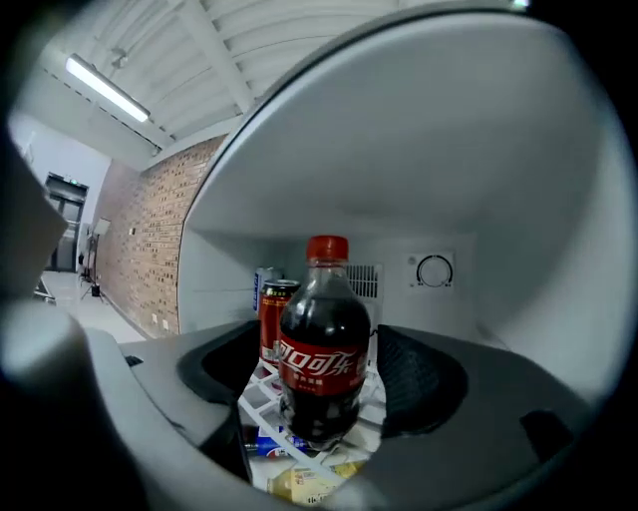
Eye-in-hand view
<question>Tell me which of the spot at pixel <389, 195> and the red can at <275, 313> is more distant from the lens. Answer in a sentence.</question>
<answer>From the camera's viewpoint, the farther of the spot at pixel <389, 195> and the red can at <275, 313> is the red can at <275, 313>.</answer>
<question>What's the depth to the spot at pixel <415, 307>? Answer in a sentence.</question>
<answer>From the viewpoint of this photo, the spot at pixel <415, 307> is 17.7cm away.</answer>
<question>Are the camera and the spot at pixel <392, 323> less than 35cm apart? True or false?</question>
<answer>True.</answer>
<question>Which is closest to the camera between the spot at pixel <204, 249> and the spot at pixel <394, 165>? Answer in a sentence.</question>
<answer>Of the spot at pixel <204, 249> and the spot at pixel <394, 165>, nearest the camera position is the spot at pixel <394, 165>.</answer>
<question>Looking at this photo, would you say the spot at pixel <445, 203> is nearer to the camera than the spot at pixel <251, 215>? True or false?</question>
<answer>True.</answer>
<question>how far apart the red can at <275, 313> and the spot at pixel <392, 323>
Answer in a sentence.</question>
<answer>The Euclidean distance from the red can at <275, 313> to the spot at pixel <392, 323> measures 16.3cm.</answer>
